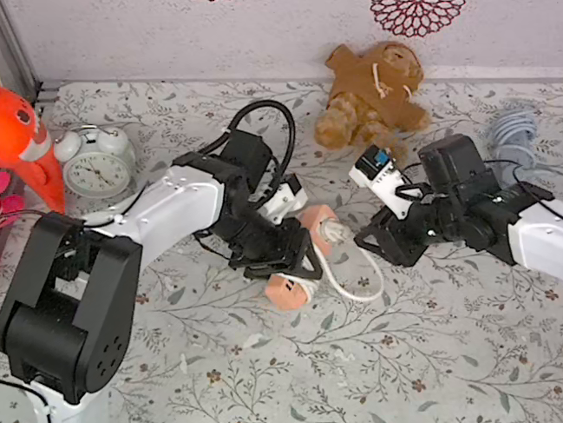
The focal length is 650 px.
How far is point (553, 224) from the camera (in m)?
0.610
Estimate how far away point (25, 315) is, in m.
0.522
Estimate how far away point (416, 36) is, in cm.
121.6
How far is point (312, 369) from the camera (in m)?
0.889
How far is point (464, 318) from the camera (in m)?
0.942
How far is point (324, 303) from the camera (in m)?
0.954
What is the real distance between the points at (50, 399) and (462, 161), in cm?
46.4
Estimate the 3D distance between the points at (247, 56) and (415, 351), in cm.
62.7
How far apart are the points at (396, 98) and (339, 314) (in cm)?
39.8
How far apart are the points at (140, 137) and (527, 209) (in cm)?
73.9
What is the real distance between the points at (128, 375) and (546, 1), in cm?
92.6
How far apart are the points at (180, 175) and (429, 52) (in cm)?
70.3
